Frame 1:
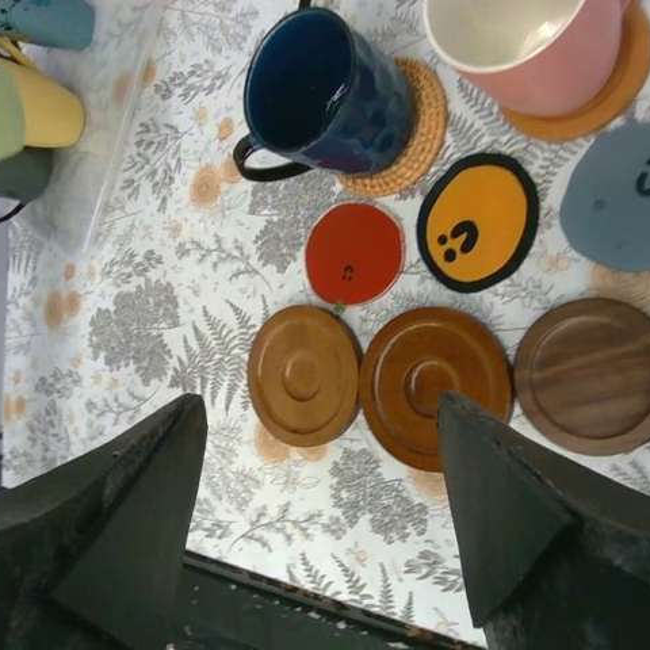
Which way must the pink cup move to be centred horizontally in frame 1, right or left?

left

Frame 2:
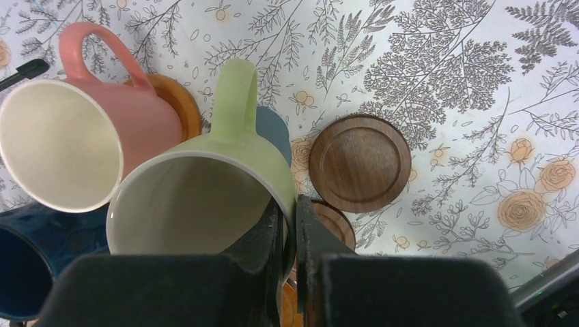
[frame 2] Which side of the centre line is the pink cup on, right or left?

left

